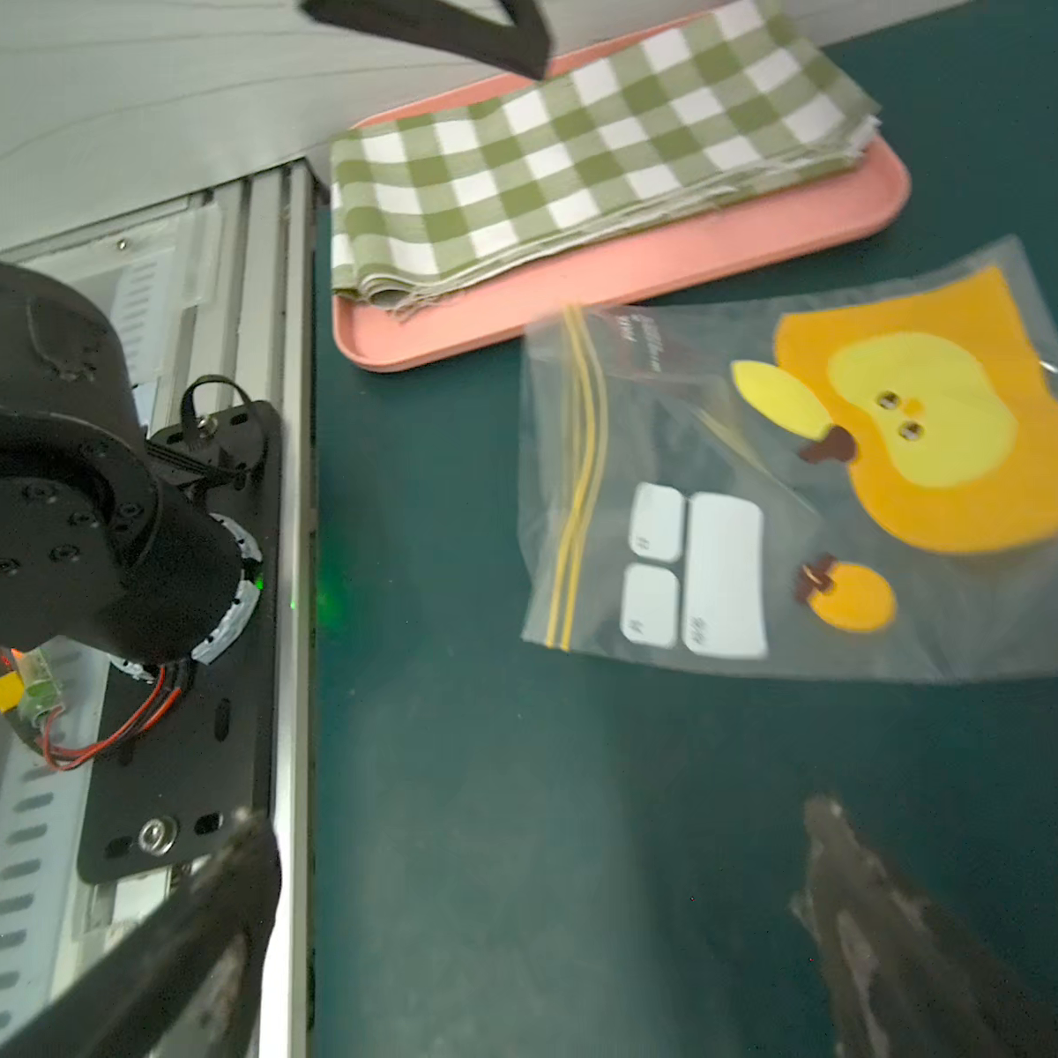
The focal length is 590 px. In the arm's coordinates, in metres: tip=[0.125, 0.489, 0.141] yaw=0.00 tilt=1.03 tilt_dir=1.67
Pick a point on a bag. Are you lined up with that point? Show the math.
Bag: at (770, 512)
Spot straight below the gripper: (600, 884)
Error right in the picture ~ 0.076 m
Error up in the picture ~ 0.123 m
Picture right, in the arm's axes = (cos(yaw), sin(yaw)) = (cos(0.00), sin(0.00)) = (1.000, 0.000)
Picture up, in the arm's axes = (-sin(yaw), cos(yaw)) = (0.000, 1.000)
Move = error right * picture right + error up * picture up = 0.076 * (1.000, 0.000) + 0.123 * (0.000, 1.000) = (0.076, 0.123) m
Goal = tip + move = (0.125, 0.489) + (0.076, 0.123) = (0.201, 0.612) m
Length of the move = sqrt(0.076**2 + 0.123**2) = 0.145 m
Lined up (within 0.02 m)? 0.145 >= 0.02, so no
